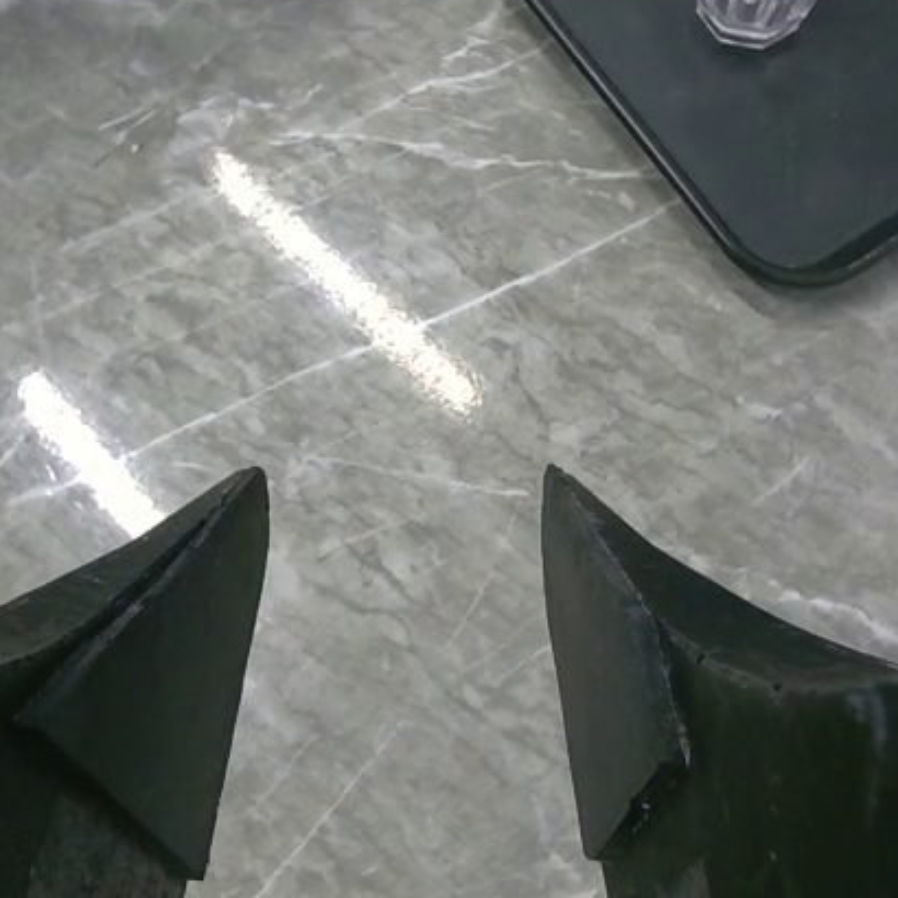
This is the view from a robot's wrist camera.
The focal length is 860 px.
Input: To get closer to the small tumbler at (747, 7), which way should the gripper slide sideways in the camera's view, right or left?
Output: right
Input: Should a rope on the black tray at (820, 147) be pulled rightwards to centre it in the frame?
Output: no
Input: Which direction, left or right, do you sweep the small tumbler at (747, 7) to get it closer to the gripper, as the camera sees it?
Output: left
